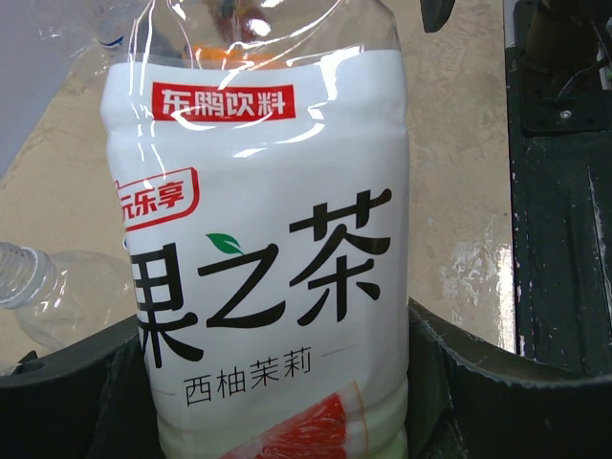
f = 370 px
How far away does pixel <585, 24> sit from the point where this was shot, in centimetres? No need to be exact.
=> 33 cm.
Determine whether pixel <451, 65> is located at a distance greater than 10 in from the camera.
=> Yep.
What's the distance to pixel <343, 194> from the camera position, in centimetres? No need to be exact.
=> 7 cm.
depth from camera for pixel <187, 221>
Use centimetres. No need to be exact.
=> 7 cm.
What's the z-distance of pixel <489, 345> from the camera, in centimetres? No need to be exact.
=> 9 cm.
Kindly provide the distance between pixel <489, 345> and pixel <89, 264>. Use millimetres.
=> 219 mm.
